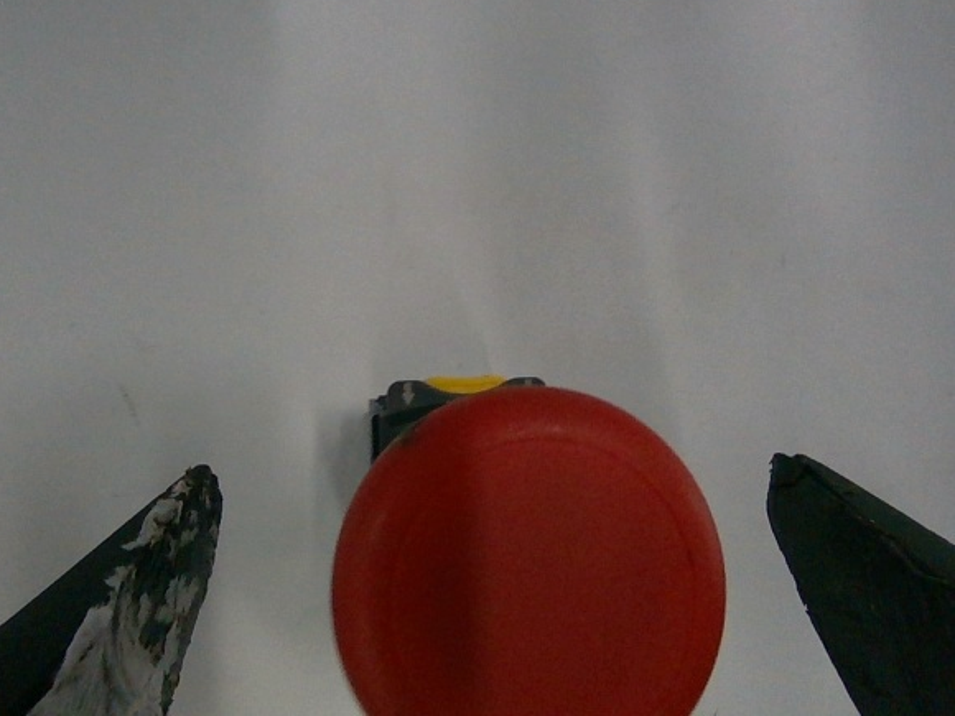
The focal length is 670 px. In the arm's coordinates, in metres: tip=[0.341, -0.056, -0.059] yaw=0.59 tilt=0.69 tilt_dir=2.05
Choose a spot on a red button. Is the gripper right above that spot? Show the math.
Red button: at (529, 567)
Going straight down, the gripper lands at: (501, 486)
Error right in the picture ~ -0.003 m
Error up in the picture ~ -0.006 m
Picture right, in the arm's axes = (cos(yaw), sin(yaw)) = (cos(0.59), sin(0.59)) = (0.831, 0.556)
Picture up, in the arm's axes = (-sin(yaw), cos(yaw)) = (-0.556, 0.831)
Move = error right * picture right + error up * picture up = -0.003 * (0.831, 0.556) + (-0.006) * (-0.556, 0.831) = (0.001, -0.007) m
Goal = tip + move = (0.341, -0.056) + (0.001, -0.007) = (0.342, -0.063) m
Distance to move = sqrt(0.001**2 + (-0.007)**2) = 0.007 m
Lined up (within 0.02 m)? 0.007 < 0.02, so yes
